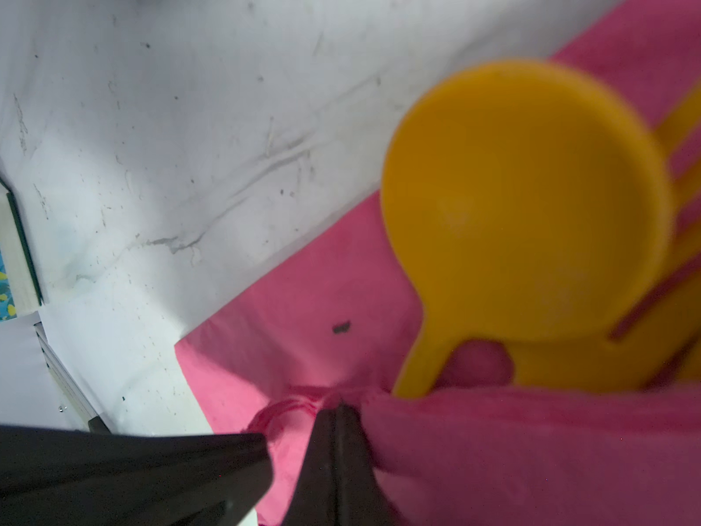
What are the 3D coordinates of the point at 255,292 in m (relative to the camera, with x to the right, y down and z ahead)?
(-0.034, 0.010, 0.103)

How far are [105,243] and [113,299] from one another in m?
0.04

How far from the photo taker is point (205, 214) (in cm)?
11.1

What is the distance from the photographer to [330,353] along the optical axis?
0.09 m

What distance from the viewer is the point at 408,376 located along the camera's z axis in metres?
0.07

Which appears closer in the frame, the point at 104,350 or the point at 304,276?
the point at 304,276

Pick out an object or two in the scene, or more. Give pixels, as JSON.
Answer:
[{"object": "orange spoon", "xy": [518, 204]}]

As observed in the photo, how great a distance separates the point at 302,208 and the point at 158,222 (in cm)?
8.9

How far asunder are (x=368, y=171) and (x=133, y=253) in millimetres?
152

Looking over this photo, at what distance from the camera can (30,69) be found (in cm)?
16.7

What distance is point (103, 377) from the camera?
0.27 m

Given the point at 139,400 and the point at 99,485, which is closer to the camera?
the point at 99,485

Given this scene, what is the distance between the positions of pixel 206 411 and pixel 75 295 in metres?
0.20

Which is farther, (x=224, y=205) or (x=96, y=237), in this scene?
(x=96, y=237)

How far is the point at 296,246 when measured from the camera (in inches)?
3.54

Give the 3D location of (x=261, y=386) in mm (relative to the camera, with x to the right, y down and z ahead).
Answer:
(-36, 46, 117)

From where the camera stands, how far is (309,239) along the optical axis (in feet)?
0.28

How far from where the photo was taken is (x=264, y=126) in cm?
8.3
